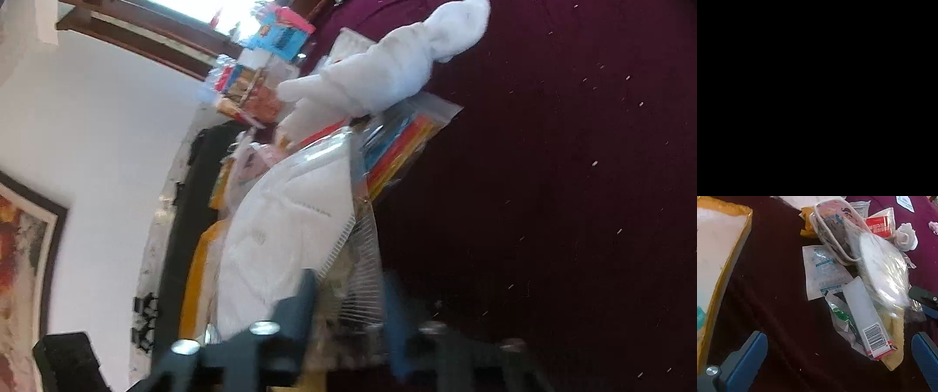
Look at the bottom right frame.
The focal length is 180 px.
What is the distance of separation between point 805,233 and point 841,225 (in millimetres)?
62

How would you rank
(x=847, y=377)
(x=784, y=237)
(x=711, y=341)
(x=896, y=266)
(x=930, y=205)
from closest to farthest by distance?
1. (x=711, y=341)
2. (x=847, y=377)
3. (x=896, y=266)
4. (x=784, y=237)
5. (x=930, y=205)

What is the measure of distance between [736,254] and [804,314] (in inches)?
4.32

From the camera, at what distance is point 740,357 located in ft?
0.269

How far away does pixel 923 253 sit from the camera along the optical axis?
0.364m

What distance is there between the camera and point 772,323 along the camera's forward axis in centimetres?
19.4

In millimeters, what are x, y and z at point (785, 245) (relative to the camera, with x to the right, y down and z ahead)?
(-48, -70, 255)

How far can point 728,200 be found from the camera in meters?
0.270

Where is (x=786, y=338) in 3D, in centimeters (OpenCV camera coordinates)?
(-3.4, 4.8, 19.0)

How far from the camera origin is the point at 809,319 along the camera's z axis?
21.0 cm

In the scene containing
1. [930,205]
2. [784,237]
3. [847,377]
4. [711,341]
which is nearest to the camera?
[711,341]

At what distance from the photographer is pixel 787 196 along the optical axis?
0.309 meters

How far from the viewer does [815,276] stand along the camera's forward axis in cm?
23.2

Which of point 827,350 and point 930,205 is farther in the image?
point 930,205

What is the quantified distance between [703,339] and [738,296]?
76 millimetres

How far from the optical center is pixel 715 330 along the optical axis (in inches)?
6.60

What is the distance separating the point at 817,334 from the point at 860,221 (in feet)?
0.537

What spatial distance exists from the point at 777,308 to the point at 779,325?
2.0 cm

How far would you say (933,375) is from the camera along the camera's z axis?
71 mm

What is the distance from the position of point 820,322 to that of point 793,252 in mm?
109

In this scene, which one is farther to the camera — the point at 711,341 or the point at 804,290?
the point at 804,290

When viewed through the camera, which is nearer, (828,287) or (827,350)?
(827,350)

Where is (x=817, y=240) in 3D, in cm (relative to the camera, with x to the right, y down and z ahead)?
(-0.2, -8.3, 27.7)
